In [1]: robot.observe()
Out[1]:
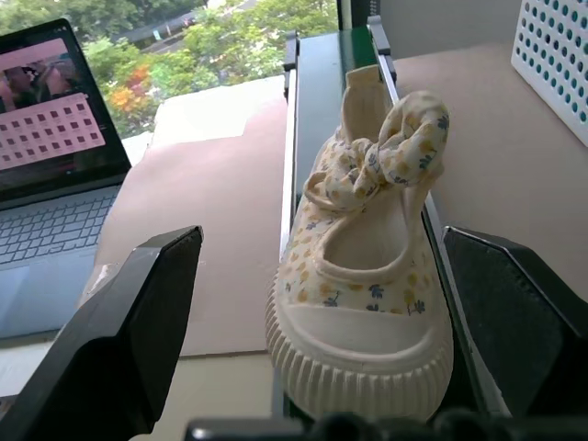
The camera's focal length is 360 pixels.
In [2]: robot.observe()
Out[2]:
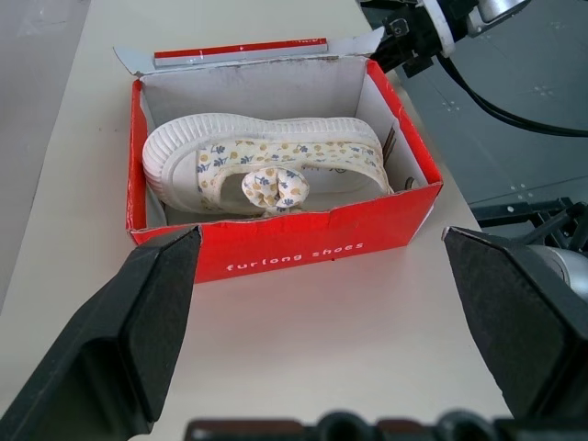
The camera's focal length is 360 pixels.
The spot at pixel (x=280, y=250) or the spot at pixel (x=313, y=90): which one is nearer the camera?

Pretty sure it's the spot at pixel (x=280, y=250).

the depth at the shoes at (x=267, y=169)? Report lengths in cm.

That's 25.8 cm.

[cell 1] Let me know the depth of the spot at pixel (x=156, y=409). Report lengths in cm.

The camera is 7.0 cm from the spot at pixel (x=156, y=409).

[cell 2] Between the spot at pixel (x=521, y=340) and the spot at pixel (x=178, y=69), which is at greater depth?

The spot at pixel (x=178, y=69), by depth.

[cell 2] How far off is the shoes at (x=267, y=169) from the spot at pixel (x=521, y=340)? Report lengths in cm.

Straight line: 20.7 cm.

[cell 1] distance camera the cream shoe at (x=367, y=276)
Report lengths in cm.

Somewhere near 12.8 cm.

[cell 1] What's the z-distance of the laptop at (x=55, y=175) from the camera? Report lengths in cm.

Approximately 53.9 cm.

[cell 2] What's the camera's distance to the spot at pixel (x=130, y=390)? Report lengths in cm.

About 6.4 cm from the camera.

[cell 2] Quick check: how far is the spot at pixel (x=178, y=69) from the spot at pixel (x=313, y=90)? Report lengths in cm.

approx 12.2 cm

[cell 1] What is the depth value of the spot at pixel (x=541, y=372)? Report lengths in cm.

Estimated at 6.4 cm.

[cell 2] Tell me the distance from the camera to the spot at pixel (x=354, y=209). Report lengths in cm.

23.6 cm.

